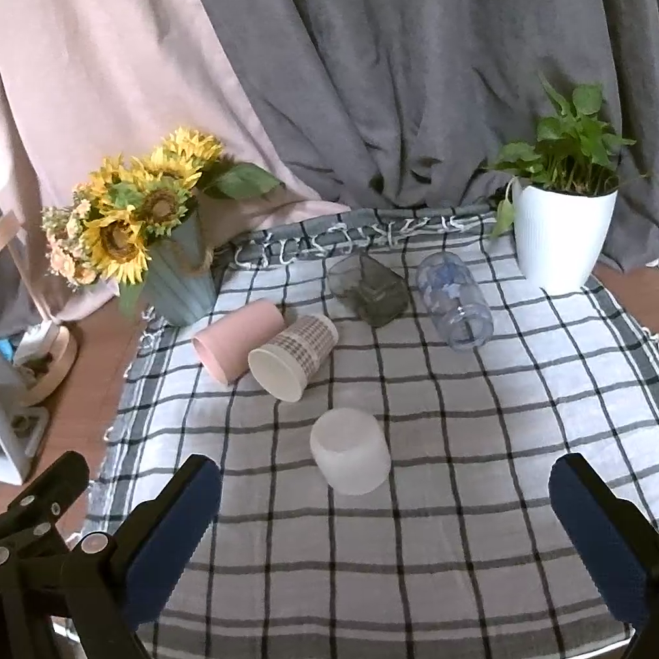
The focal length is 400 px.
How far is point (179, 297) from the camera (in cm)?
52.8
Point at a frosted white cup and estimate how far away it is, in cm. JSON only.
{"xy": [347, 442], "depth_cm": 32.5}
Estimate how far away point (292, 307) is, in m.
0.561
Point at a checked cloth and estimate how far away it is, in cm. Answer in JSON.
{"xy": [445, 575], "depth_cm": 29.0}
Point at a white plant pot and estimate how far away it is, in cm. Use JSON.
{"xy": [561, 230], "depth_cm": 43.8}
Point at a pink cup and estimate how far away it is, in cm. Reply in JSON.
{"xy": [224, 345], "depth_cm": 43.4}
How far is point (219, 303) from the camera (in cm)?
59.4
